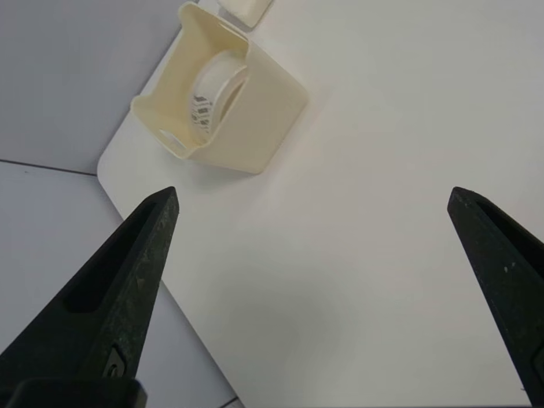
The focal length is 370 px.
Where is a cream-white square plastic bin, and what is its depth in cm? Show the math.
Location: (239, 148)
Opposite edges: (165, 66), (282, 139)
Apparent span = sqrt((282 - 165)**2 + (139 - 66)**2) = 138 px
Real span ~ 13.9 cm
Distance from the camera = focal length * real span / apparent span = 370 * 13.9 / 138 = 37.3 cm
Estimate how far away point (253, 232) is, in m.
0.438
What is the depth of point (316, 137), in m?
0.406
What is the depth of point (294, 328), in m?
0.404
